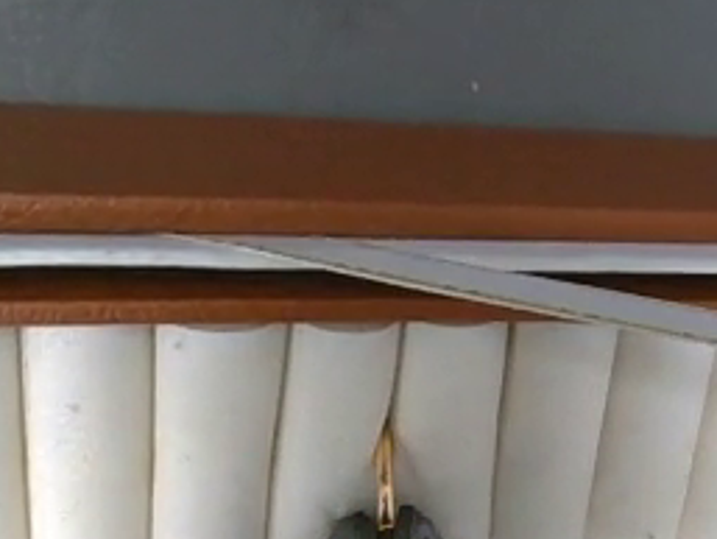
Need depth of point (417, 57) from the camera. Report lengths in meters. Digits only.

0.185

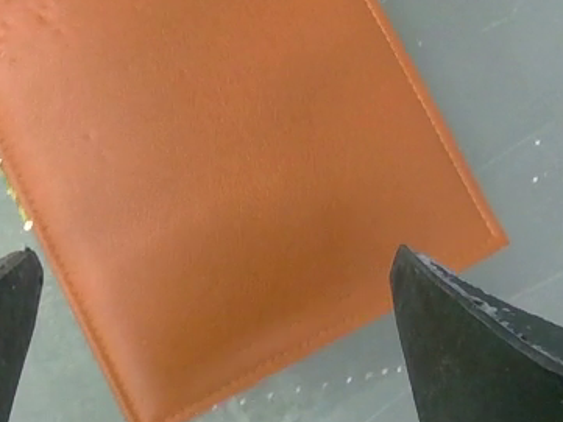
Need depth of point (19, 421) from the camera. Report lengths in meters. Digits only.

0.314

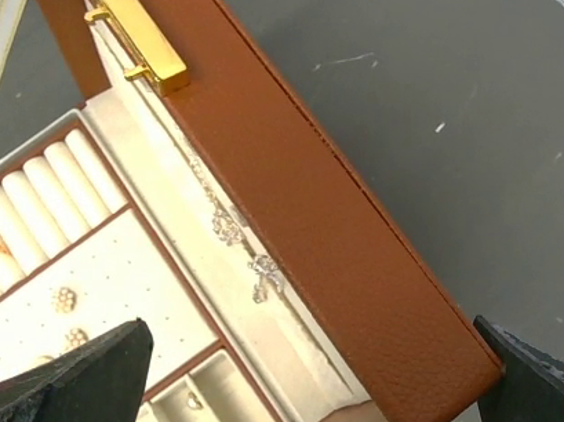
Need depth of point (345, 304) from the camera. Report lengths in meters. Digits only.

0.116

